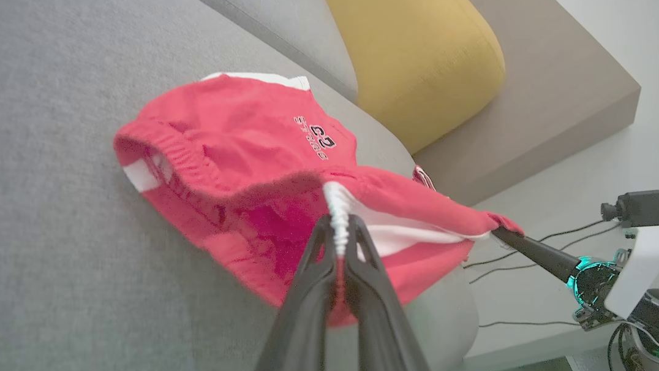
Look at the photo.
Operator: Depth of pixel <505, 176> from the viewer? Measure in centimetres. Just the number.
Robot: 94.8
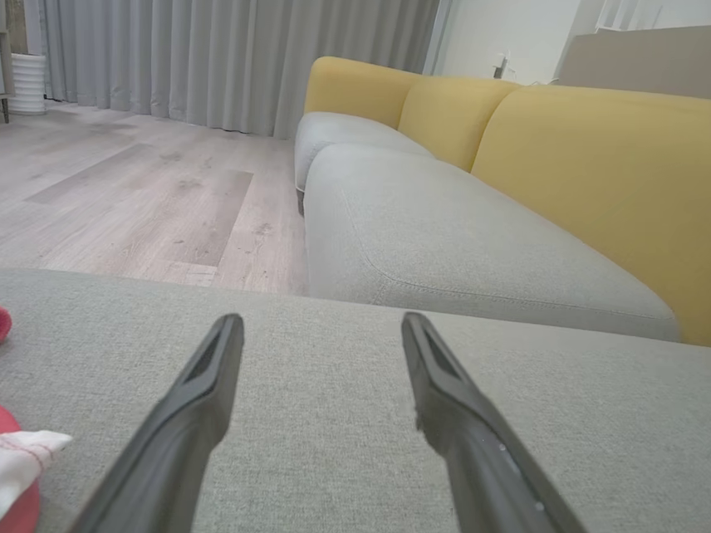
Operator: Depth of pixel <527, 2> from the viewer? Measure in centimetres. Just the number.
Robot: 207.4
